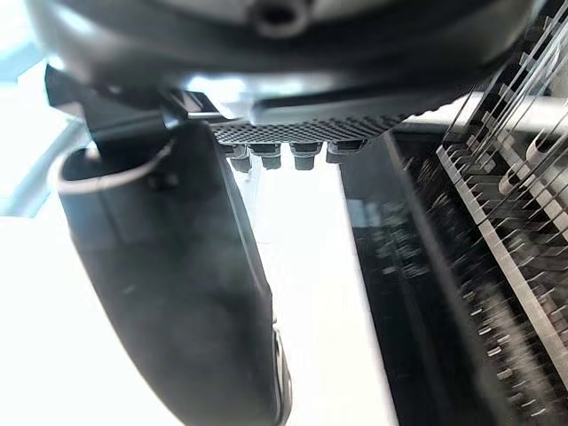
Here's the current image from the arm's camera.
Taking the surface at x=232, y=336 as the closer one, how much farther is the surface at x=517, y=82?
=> 34.0 cm.
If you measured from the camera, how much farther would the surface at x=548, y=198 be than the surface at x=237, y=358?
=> 31.4 cm.
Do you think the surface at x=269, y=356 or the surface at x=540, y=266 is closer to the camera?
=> The surface at x=269, y=356.
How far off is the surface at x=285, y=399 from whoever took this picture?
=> 8.4 cm.
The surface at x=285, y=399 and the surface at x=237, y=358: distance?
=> 3.4 cm.
